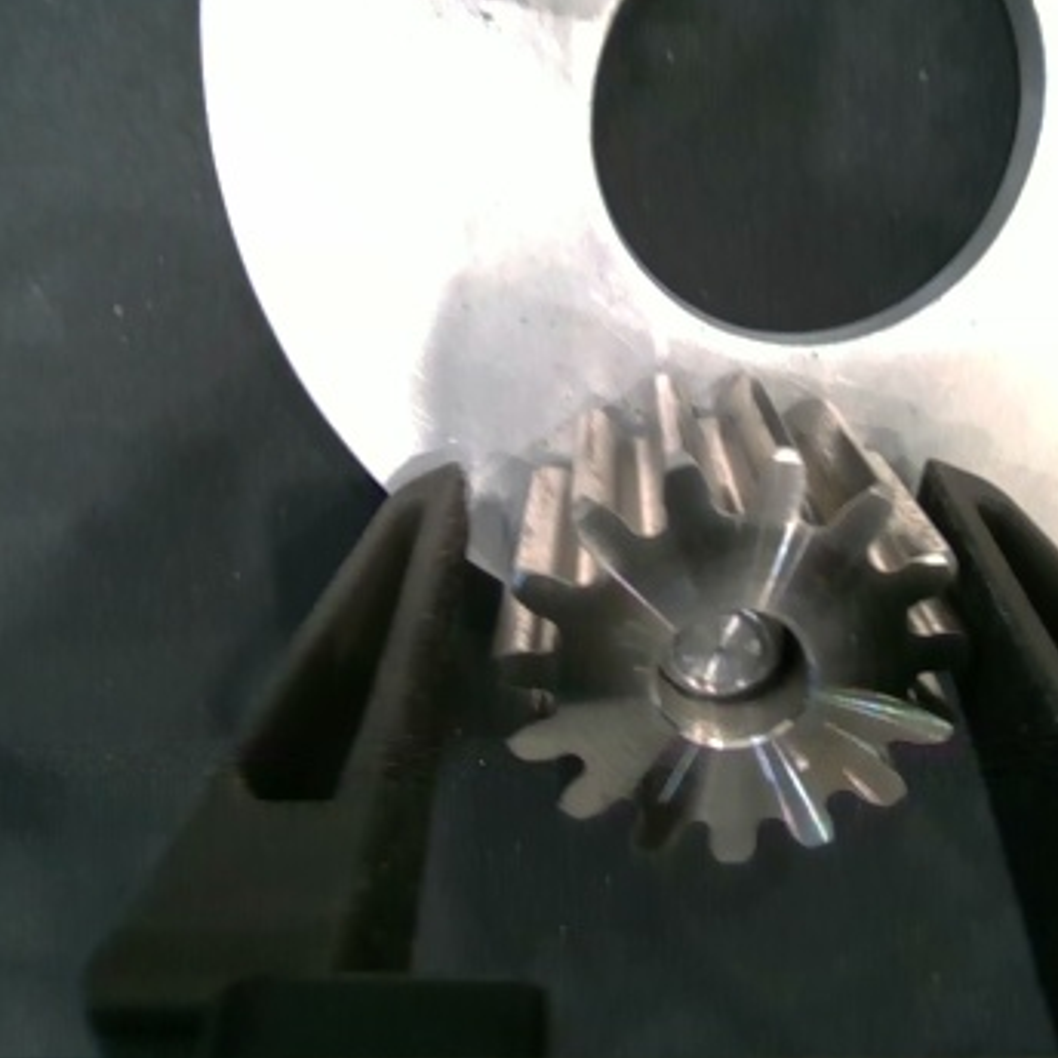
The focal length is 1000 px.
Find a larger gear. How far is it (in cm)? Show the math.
Location: (730, 628)
Opposite edges: (515, 571), (941, 664)
Apparent span = √((941 − 515)² + (664 − 571)²) = 436 px
Actual span ≈ 4.5 cm
Distance from the camera = focal length × actual span ÷ apparent span = 1000 × 4.5 ÷ 436 = 10.3 cm
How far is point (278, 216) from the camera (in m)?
0.115
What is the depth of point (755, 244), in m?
0.121
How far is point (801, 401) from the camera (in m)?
0.120
